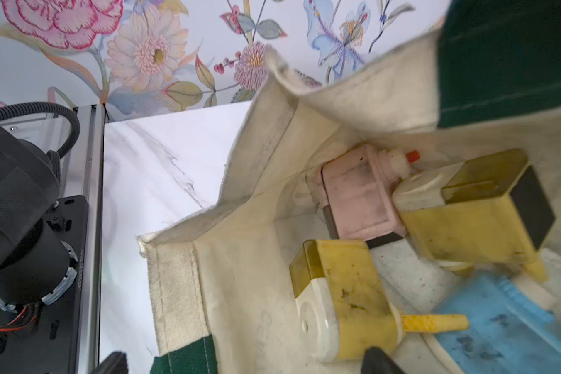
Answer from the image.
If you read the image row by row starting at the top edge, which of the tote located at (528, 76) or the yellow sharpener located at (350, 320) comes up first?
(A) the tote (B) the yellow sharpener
(A)
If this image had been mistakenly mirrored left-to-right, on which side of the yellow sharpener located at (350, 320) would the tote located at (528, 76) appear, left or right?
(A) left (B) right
(A)
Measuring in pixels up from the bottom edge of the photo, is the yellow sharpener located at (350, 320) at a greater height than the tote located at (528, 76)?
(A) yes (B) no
(B)
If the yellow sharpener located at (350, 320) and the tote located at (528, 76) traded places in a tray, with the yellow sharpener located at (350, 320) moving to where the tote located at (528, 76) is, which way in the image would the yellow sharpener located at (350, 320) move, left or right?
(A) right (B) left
(A)
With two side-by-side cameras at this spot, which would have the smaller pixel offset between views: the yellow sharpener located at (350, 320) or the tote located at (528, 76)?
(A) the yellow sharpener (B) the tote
(A)
